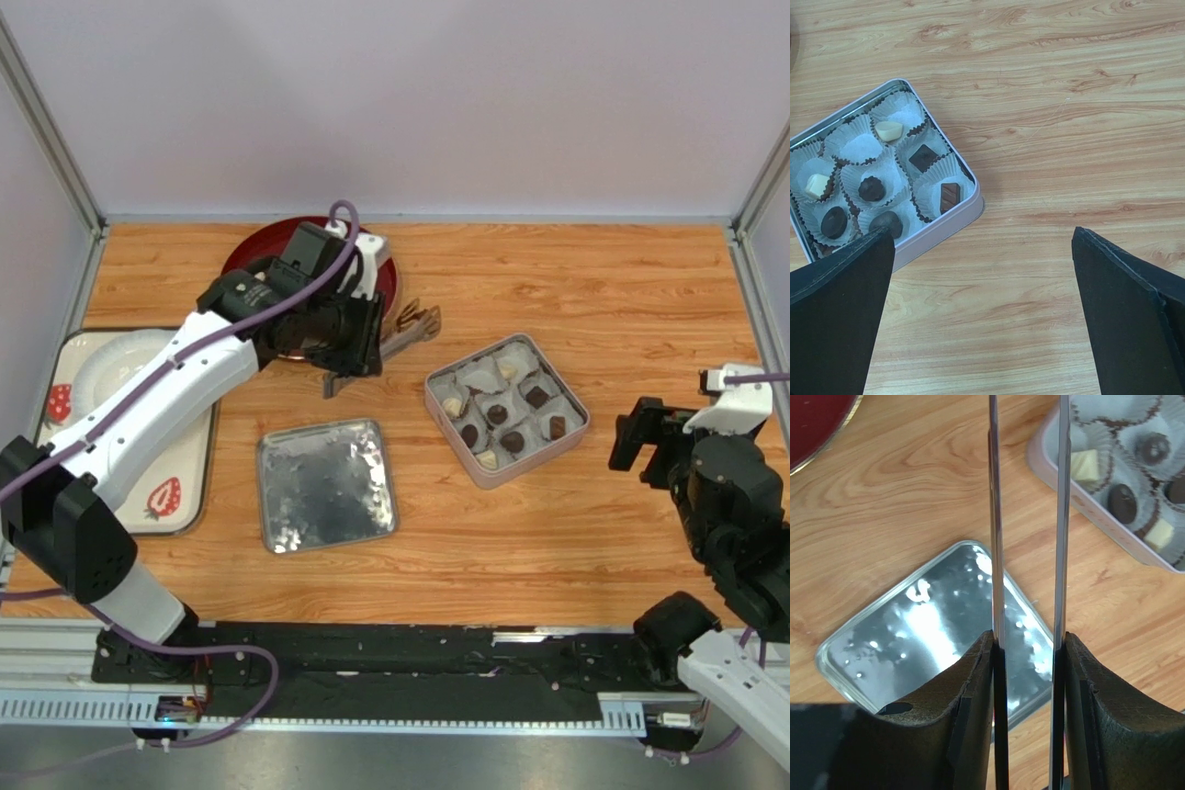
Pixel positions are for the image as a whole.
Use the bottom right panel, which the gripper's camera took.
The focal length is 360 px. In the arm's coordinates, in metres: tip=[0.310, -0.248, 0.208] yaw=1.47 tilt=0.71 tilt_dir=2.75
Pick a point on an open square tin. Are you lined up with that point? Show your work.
Open square tin: at (1179, 564)
Going straight down, the gripper lands at: (983, 575)
Error right in the picture ≈ 0.185 m
Error up in the picture ≈ 0.011 m
Picture right, in the arm's axes = (cos(yaw), sin(yaw)) = (cos(1.47), sin(1.47)) = (0.101, 0.995)
Picture up, in the arm's axes = (-sin(yaw), cos(yaw)) = (-0.995, 0.101)
Move = error right · picture right + error up · picture up = 0.185 · (0.101, 0.995) + 0.011 · (-0.995, 0.101) = (0.008, 0.185) m
New position = tip + move = (0.310, -0.248) + (0.008, 0.185) = (0.318, -0.063) m
Length of the move = √(0.008² + 0.185²) = 0.185 m
Lined up (within 0.02 m)? 0.185 ≥ 0.02, so no
